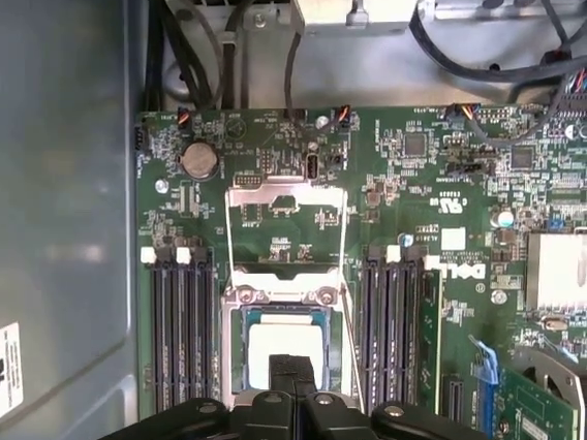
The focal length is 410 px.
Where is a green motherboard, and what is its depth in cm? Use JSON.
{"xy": [388, 248], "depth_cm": 21.6}
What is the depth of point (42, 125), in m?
0.15
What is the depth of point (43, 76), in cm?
15.2
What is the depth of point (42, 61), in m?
0.15
